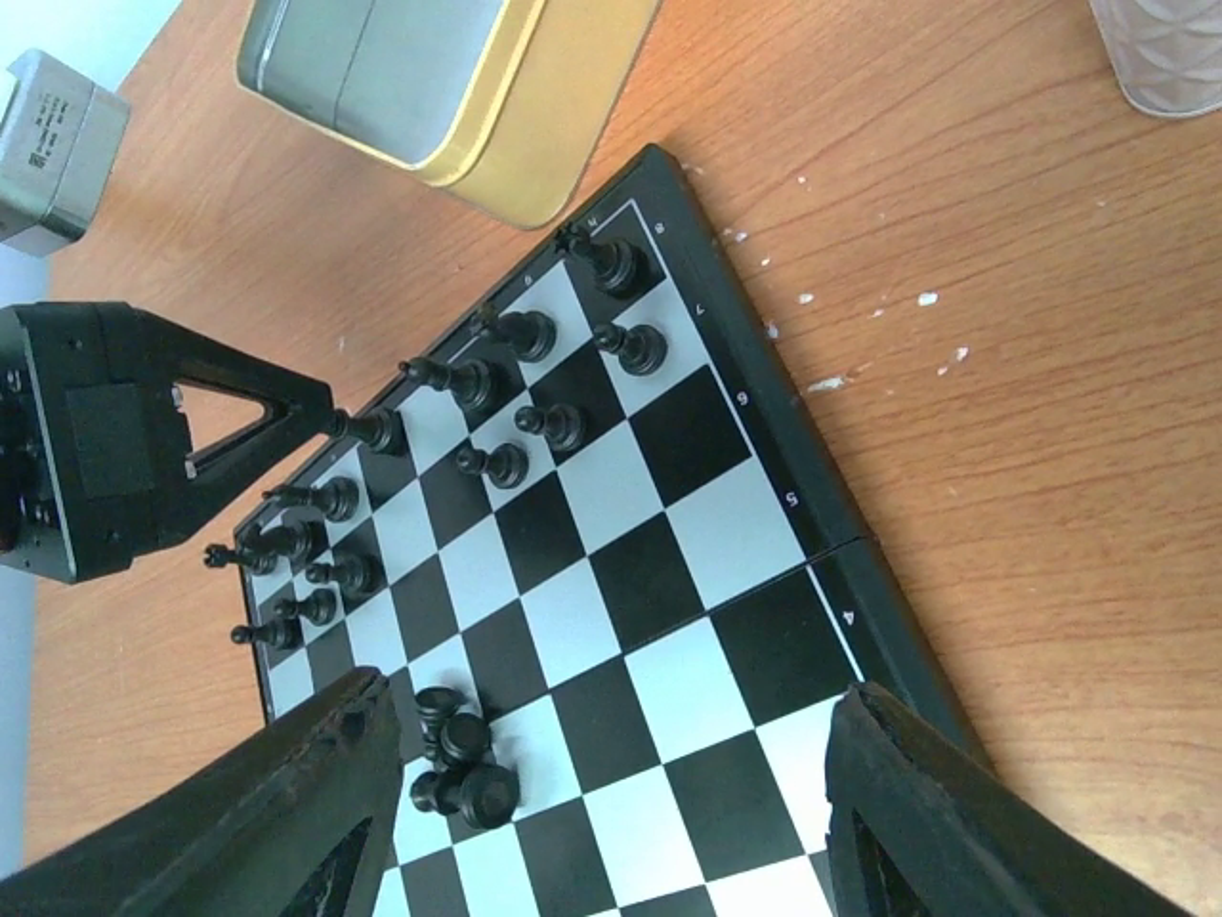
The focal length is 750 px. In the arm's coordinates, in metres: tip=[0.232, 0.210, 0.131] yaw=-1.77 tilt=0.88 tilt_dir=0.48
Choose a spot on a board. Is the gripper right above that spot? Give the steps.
Board: pixel (655, 612)
Where the gripper would land: (890, 644)
Offset right in the image ≈ -0.066 m
Offset up in the image ≈ 0.006 m
Image right, in the arm's axes = (cos(yaw), sin(yaw)) = (cos(-1.77), sin(-1.77)) = (-0.198, -0.980)
Image up, in the arm's axes = (-sin(yaw), cos(yaw)) = (0.980, -0.198)
Move = offset right × image right + offset up × image up = -0.066 × (-0.198, -0.980) + 0.006 × (0.980, -0.198) = (0.019, 0.063) m
New position = tip + move = (0.232, 0.210) + (0.019, 0.063) = (0.251, 0.273) m
Length of the move = √(0.019² + 0.063²) = 0.066 m
Lined up (within 0.02 m)? 0.066 ≥ 0.02, so no
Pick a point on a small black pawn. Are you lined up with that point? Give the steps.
Small black pawn: pixel (638, 344)
Where the gripper would land: (890, 644)
Offset right in the image ≈ -0.065 m
Offset up in the image ≈ 0.084 m
Image right, in the arm's axes = (cos(yaw), sin(yaw)) = (cos(-1.77), sin(-1.77)) = (-0.198, -0.980)
Image up, in the arm's axes = (-sin(yaw), cos(yaw)) = (0.980, -0.198)
Move = offset right × image right + offset up × image up = -0.065 × (-0.198, -0.980) + 0.084 × (0.980, -0.198) = (0.095, 0.047) m
New position = tip + move = (0.232, 0.210) + (0.095, 0.047) = (0.327, 0.257) m
Length of the move = √(0.095² + 0.047²) = 0.106 m
Lined up (within 0.02 m)? 0.106 ≥ 0.02, so no
